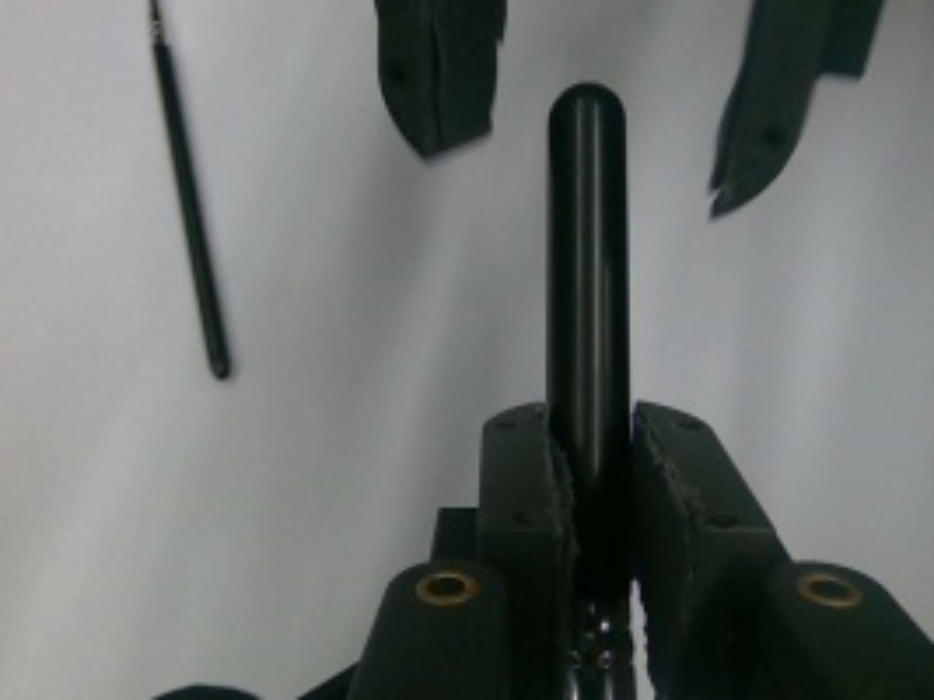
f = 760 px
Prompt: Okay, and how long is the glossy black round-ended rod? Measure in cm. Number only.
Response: 6.2

